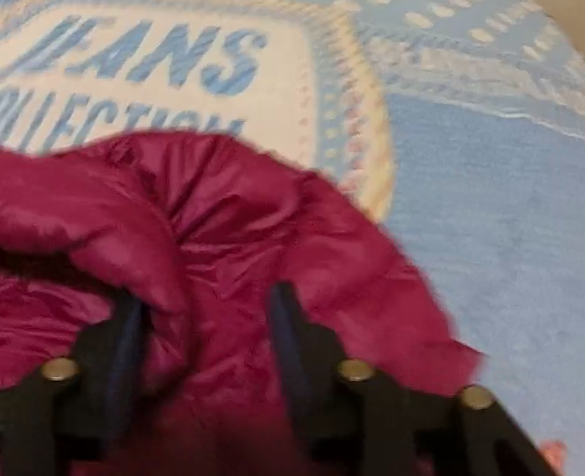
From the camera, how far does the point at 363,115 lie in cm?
23.5

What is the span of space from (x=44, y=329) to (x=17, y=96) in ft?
0.535

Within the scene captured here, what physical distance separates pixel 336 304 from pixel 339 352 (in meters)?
0.045

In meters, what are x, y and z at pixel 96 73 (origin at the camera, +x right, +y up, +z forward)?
(-0.118, 0.101, 0.218)

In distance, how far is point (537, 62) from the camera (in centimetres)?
35.3

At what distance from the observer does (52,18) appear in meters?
0.253

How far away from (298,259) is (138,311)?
0.062 m

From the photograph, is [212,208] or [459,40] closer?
[212,208]

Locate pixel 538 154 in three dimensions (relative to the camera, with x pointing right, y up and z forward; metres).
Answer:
(0.177, 0.050, 0.250)

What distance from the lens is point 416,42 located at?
31.2 cm

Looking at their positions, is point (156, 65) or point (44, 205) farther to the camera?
point (156, 65)

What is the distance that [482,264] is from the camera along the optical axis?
188 mm

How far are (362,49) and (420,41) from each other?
7.1 cm

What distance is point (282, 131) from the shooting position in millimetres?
214

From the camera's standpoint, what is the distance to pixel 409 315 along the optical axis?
0.446 ft

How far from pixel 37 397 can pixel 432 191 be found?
19.7 centimetres

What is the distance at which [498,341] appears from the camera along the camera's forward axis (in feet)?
0.542

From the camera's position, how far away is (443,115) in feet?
0.827

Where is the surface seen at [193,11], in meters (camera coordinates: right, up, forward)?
(-0.073, 0.180, 0.285)

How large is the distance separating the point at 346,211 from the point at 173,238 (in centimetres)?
6.7

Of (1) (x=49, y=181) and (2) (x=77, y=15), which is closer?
(1) (x=49, y=181)

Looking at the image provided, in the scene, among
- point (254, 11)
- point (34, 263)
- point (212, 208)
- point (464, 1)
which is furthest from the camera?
point (464, 1)

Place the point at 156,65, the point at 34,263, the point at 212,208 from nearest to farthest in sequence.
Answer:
1. the point at 34,263
2. the point at 212,208
3. the point at 156,65
